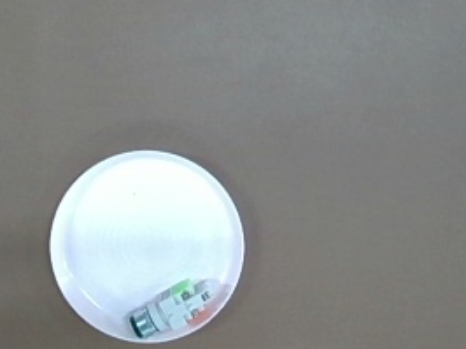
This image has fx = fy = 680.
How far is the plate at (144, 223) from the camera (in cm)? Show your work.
Real size ≈ 18.4 cm
Edge pixels: (51, 247), (244, 247)
Size in the image = 244 − 51 = 193 px
Depth = focal length × real size / size in the image = 680 × 18.4 / 193 = 64.8 cm
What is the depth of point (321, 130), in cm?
65.1
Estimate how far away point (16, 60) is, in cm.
65.0
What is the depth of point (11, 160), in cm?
65.6
